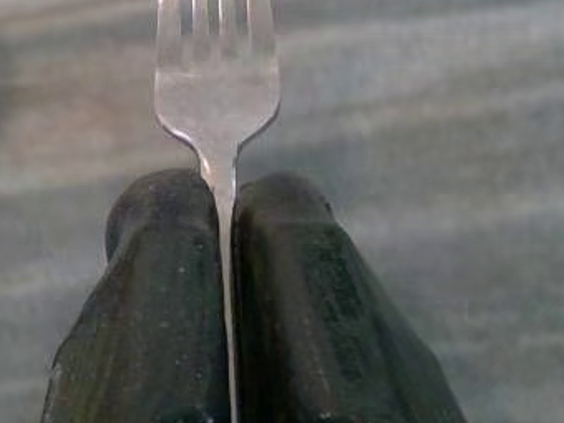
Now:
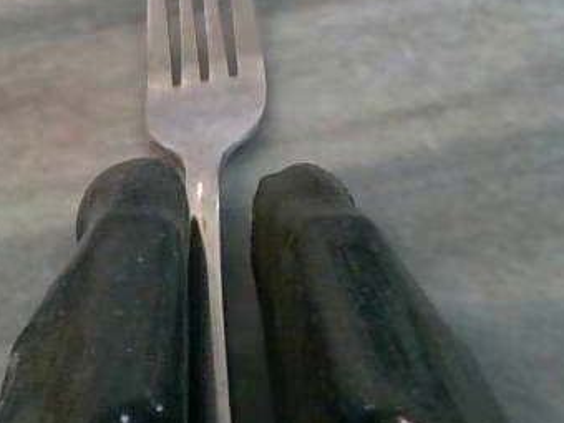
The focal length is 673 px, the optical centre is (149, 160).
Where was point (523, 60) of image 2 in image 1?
[443, 73]
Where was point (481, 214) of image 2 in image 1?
[396, 177]
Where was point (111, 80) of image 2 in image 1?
[127, 81]
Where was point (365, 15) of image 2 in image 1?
[329, 39]
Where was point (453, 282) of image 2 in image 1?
[368, 220]
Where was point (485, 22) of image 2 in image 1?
[419, 46]
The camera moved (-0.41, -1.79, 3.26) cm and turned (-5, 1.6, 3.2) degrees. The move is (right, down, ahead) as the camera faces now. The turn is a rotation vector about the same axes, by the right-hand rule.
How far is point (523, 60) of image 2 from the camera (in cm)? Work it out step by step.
In image 1: (443, 73)
Lens distortion: small
Without the rotation = (443, 73) rotated by (5, -1.6, -3.2) degrees = (418, -2)
Parallax in x = 418 - 523 = -105 px
Pixels from centre = 418 - 149 = 269 px
Depth = (focal length * move right - pixels from centre * move ahead) / parallax = (673 * (-0.41) - 269 * 3.26) / (-105) = (-275.93 - 876.94) / (-105) = -1152.87 / (-105) = 11.0 cm
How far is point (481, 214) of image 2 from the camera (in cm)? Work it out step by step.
In image 1: (396, 177)
Lens distortion: small
Without the rotation = (396, 177) rotated by (5, -1.6, -3.2) degrees = (374, 105)
Parallax in y = 105 - 214 = -109 px
Pixels from centre = 105 - 160 = -55 px
Depth = (focal length * move down - pixels from centre * move ahead) / parallax = (673 * (-1.79) - (-55) * 3.26) / (-109) = (-1204.67 - (-179.3)) / (-109) = -1025.37 / (-109) = 9.4 cm
